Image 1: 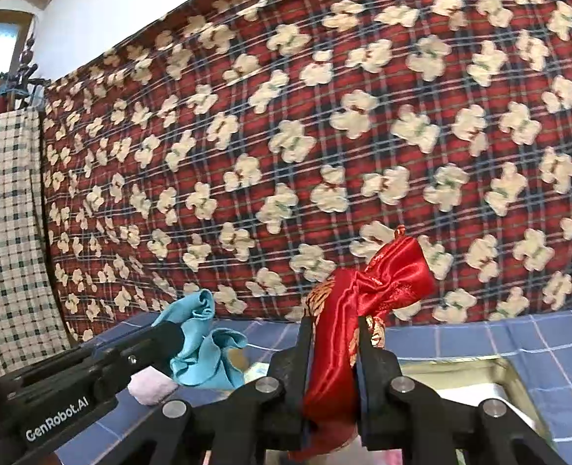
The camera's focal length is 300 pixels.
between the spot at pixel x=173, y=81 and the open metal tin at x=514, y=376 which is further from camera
spot at pixel x=173, y=81
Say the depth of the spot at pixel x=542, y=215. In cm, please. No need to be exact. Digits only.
35
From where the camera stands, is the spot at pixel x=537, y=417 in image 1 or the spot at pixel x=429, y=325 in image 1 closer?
spot at pixel x=537, y=417 in image 1
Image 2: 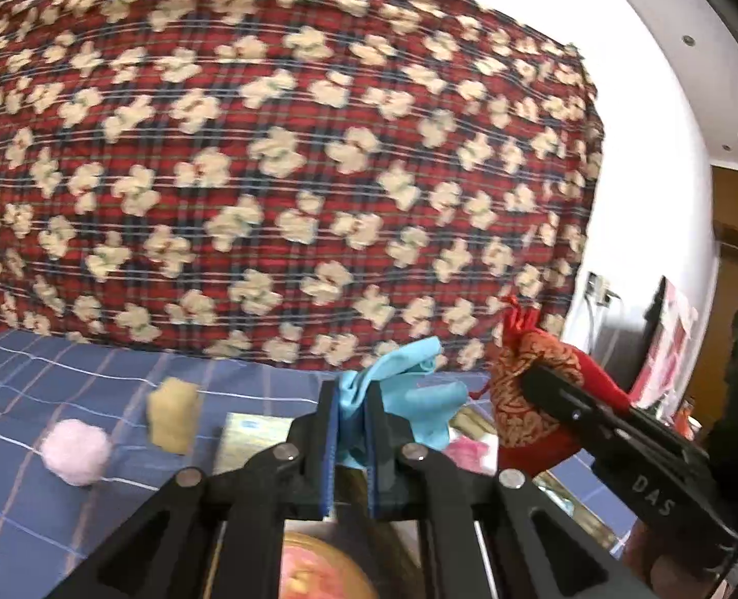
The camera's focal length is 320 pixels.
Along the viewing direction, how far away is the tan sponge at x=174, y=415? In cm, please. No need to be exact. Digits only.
24
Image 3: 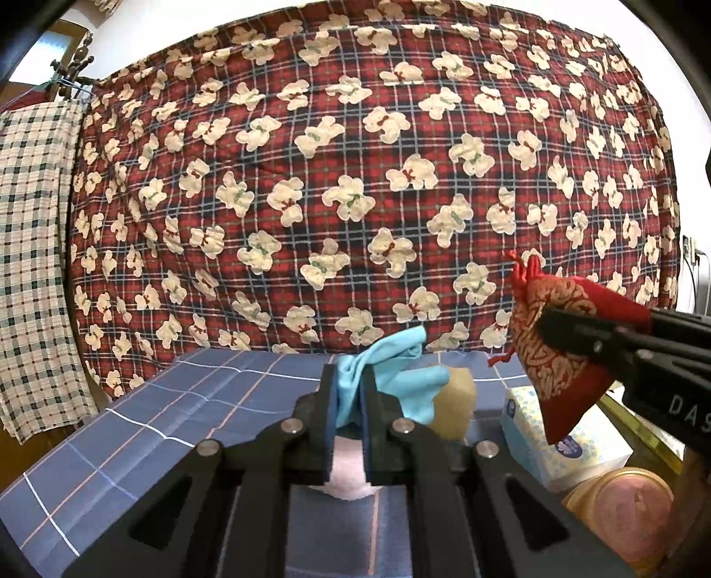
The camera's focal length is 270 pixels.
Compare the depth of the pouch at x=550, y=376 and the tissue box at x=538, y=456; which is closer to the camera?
pouch
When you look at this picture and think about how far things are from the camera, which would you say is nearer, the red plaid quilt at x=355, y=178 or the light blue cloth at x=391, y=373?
light blue cloth
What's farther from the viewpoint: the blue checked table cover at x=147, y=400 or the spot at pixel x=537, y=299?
blue checked table cover at x=147, y=400
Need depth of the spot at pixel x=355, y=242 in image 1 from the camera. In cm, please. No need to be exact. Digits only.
48
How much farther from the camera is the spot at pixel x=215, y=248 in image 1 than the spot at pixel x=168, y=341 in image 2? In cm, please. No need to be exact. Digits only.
16
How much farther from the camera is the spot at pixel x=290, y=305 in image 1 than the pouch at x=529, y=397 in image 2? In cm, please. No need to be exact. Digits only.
41
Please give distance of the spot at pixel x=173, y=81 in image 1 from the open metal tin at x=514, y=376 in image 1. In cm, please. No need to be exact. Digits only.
76
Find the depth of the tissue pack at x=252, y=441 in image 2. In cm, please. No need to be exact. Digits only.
24
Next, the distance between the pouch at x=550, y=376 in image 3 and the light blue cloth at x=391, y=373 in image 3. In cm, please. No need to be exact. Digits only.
8
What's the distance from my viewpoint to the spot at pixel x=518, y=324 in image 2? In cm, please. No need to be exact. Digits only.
19
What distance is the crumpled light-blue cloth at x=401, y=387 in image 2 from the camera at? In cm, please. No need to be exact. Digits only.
13
